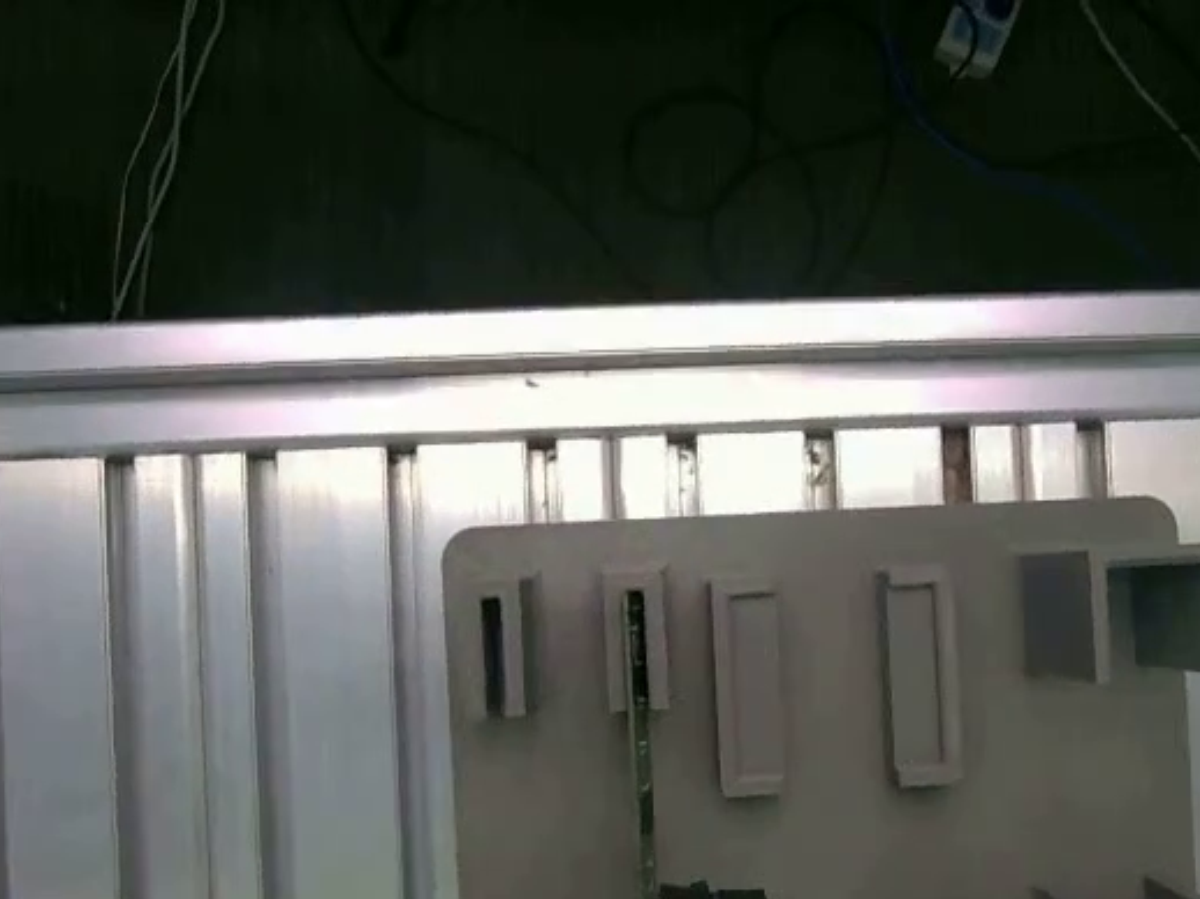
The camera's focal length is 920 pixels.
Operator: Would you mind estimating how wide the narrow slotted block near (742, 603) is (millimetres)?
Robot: Looks like 18 mm.
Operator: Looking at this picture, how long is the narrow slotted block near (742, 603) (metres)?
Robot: It measures roughly 0.057 m.
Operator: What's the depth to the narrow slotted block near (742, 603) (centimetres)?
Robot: Looks like 24.5 cm.
